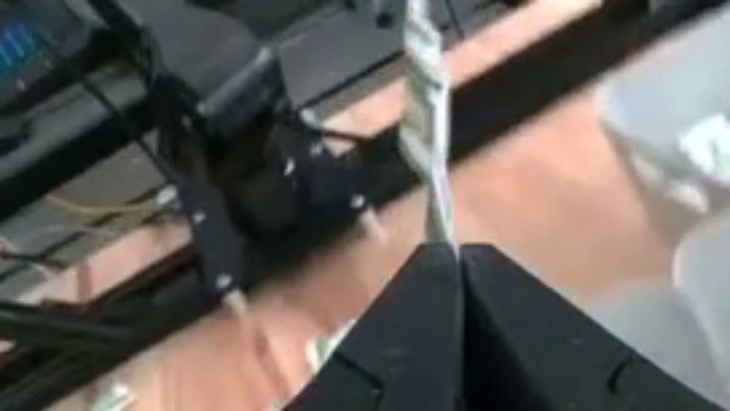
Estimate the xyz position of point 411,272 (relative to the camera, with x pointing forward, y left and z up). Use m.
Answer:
(0.096, -0.005, -0.007)

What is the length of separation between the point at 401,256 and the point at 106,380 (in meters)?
0.219

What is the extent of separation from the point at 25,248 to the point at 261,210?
41.5 centimetres

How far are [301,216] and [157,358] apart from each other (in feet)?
0.448

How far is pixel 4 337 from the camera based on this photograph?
57.9cm

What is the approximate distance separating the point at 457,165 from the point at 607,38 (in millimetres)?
160

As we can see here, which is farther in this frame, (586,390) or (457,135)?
(457,135)

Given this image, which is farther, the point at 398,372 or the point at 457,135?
the point at 457,135

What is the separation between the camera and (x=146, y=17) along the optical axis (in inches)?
21.81

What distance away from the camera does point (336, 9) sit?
356.4cm

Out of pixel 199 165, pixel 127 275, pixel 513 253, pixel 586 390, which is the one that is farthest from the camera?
pixel 127 275

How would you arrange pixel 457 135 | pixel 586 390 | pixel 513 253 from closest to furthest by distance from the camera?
pixel 586 390, pixel 513 253, pixel 457 135

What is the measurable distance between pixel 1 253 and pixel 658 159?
70.1cm

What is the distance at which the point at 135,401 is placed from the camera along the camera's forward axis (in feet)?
1.879

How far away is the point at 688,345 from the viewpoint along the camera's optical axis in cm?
34.5

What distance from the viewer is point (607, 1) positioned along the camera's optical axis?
69.7cm

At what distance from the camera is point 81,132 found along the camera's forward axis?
0.879 m

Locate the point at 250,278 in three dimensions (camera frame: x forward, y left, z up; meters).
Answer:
(0.609, 0.078, -0.049)

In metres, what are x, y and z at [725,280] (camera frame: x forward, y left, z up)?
(0.362, -0.151, -0.031)

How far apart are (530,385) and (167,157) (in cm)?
54.4

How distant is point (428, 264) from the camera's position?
99mm

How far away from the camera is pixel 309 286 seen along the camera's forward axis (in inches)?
23.36

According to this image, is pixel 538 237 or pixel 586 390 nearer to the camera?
pixel 586 390
